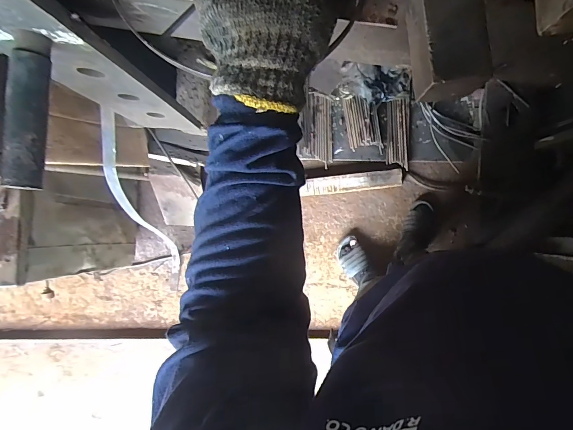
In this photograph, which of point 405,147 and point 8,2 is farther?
point 405,147

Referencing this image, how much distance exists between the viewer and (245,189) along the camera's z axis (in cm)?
27.3

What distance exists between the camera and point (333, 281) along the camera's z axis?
4.239 feet

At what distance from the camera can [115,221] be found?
117.0 centimetres

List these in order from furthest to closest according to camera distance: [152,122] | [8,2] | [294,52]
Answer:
1. [152,122]
2. [8,2]
3. [294,52]

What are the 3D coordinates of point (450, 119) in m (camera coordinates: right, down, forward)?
(0.417, -0.242, 0.862)

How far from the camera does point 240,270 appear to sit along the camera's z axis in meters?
0.266

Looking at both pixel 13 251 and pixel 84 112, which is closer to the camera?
pixel 13 251

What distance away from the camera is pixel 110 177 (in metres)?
0.795

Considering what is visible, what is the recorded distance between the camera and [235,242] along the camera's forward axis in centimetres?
27.3

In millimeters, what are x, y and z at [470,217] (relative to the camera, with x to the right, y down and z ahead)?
(673, 11, 1231)

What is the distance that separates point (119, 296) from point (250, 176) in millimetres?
1306

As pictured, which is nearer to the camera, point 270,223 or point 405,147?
point 270,223

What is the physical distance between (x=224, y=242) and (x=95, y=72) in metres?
0.358

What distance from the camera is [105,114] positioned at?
2.428 feet

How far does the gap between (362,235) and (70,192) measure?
2.969ft

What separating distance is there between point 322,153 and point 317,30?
61.3cm

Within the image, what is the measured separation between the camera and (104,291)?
4.496 ft

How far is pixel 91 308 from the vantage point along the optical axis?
1387mm

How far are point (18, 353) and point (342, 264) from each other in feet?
4.067

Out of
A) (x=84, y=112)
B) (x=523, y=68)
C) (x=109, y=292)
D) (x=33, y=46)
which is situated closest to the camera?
(x=33, y=46)

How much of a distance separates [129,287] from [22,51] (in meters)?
1.134

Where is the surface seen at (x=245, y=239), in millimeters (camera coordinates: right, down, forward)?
(-31, 19, 274)
